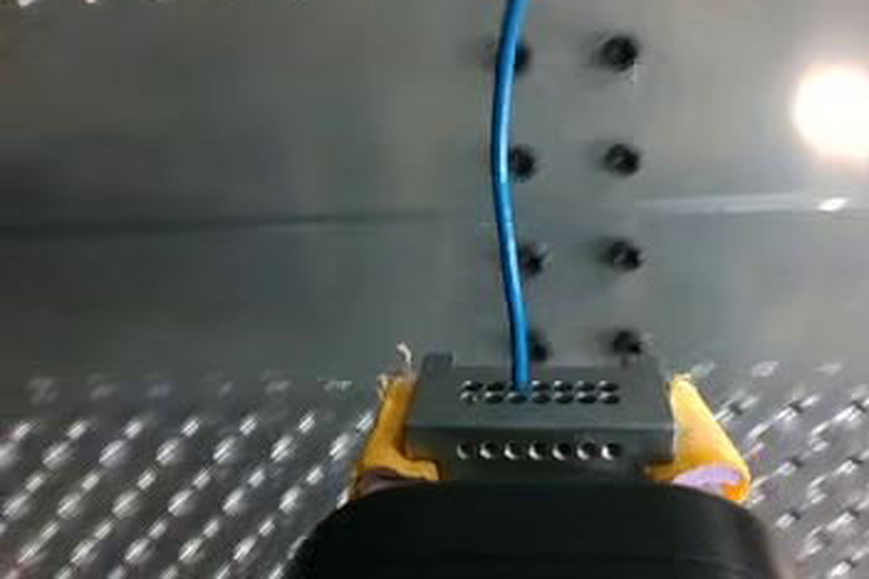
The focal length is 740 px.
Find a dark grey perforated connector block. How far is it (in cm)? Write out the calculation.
Position in the image: (587, 426)
Endpoints: (409, 416), (672, 416)
Apparent size = 672 - 409 = 263 px
Actual size ≈ 4.0 cm
Distance from the camera = focal length · actual size / apparent size = 740 · 4.0 / 263 = 11.3 cm
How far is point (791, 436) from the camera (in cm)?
24.8
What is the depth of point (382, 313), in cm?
24.0
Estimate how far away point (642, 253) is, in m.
0.231
